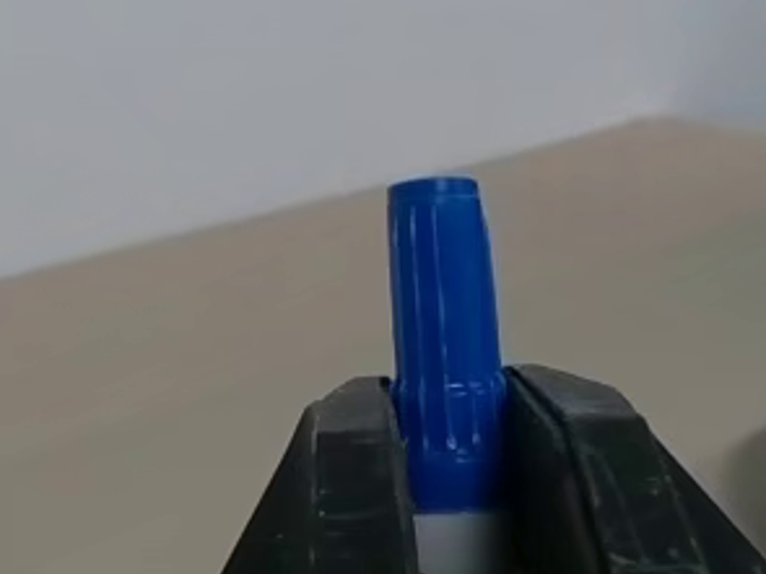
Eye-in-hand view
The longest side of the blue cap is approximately 32 mm.
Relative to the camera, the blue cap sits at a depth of 97 mm.
